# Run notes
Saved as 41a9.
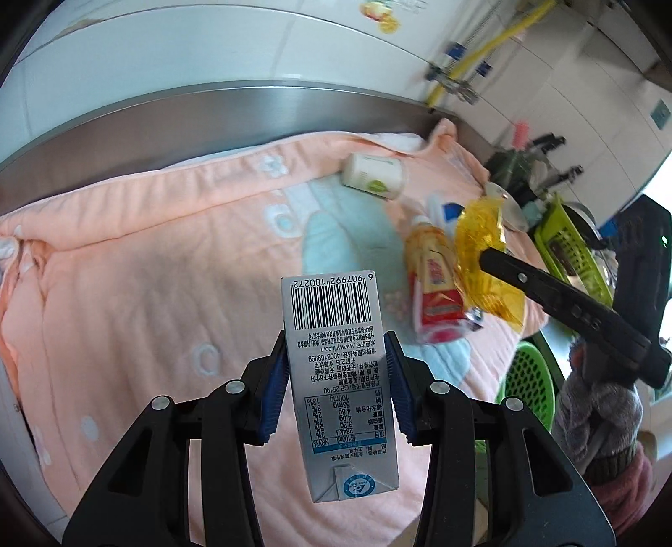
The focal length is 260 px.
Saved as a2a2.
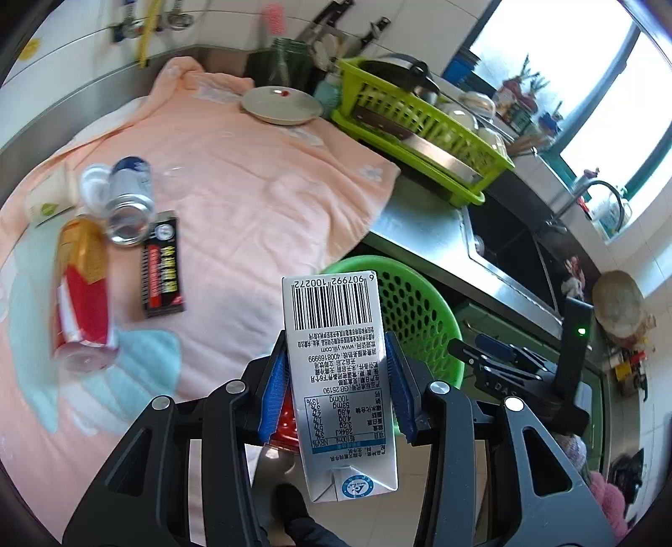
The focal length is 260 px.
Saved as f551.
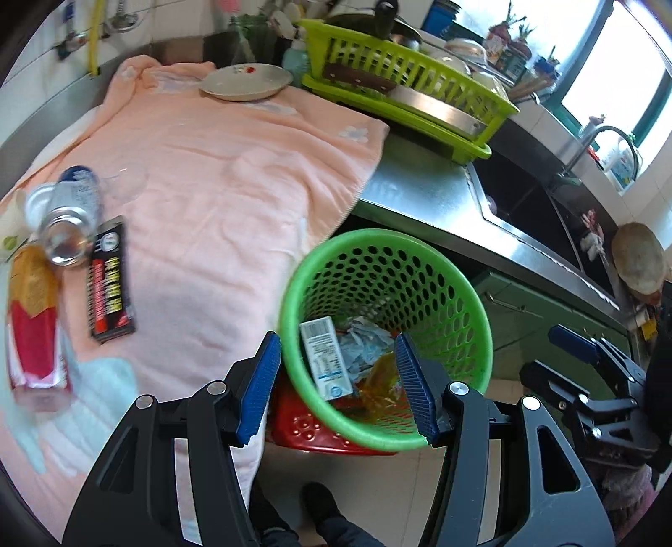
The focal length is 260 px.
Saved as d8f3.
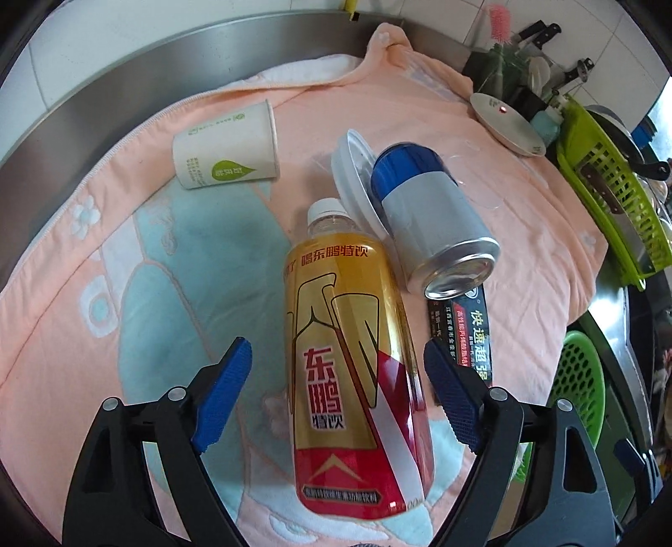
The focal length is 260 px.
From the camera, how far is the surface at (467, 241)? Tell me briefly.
124 mm.
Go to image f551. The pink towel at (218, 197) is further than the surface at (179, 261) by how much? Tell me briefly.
Looks like 45 mm.
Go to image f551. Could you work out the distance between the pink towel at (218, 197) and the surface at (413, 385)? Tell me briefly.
Roughly 256 mm in a straight line.
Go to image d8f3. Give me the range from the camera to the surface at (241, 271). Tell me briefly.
Roughly 177 mm.
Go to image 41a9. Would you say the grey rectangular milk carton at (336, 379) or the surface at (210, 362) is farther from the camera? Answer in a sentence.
The surface at (210, 362), it's more distant.
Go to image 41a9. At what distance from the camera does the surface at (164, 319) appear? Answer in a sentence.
I'd say 195 mm.
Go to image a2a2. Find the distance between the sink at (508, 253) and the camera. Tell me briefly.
840 mm or so.
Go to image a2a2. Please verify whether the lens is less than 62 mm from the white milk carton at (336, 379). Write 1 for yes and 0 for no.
0
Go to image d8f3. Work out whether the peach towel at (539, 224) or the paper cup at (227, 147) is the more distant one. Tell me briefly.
Probably the peach towel.
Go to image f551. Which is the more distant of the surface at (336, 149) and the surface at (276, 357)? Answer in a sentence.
The more distant is the surface at (336, 149).
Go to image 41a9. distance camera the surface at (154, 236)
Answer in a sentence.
I'd say 226 mm.
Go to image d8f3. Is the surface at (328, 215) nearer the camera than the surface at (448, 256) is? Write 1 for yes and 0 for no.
0
